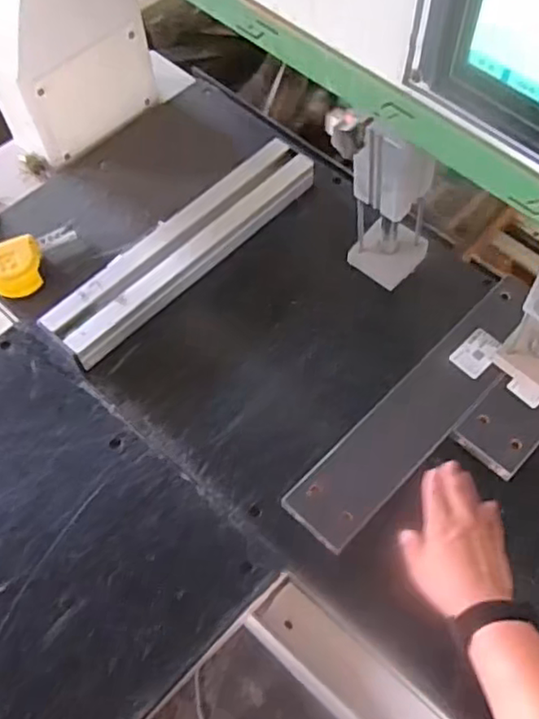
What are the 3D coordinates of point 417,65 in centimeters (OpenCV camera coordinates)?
(11.2, -21.1, 49.0)

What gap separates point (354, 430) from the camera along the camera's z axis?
0.689 m

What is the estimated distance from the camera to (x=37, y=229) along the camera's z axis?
0.871 metres

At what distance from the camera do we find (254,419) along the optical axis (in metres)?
0.729

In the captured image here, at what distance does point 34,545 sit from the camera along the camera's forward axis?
65.4cm

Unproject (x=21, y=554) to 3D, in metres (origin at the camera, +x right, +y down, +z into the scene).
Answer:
(-0.258, 0.212, 0.649)

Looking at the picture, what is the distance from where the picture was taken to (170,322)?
80.7 cm

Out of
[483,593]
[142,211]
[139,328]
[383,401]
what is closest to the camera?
[483,593]

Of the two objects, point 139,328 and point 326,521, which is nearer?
point 326,521

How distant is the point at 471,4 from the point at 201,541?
1.692 ft

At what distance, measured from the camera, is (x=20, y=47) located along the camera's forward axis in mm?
800

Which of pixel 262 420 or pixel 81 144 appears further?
pixel 81 144

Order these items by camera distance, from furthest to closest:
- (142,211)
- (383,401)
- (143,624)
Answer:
1. (142,211)
2. (383,401)
3. (143,624)

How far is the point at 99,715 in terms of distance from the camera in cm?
56.2

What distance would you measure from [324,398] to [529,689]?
1.260 ft

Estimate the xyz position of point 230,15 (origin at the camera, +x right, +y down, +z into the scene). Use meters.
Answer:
(-0.032, -0.303, 0.615)

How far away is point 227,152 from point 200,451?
1.587 feet

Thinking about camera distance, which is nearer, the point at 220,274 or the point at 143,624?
the point at 143,624

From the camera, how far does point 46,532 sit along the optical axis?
660 mm

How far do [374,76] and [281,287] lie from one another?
0.324 meters

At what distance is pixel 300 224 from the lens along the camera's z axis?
86.8 cm

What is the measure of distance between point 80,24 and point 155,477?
0.572 m

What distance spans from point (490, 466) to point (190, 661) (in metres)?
0.380
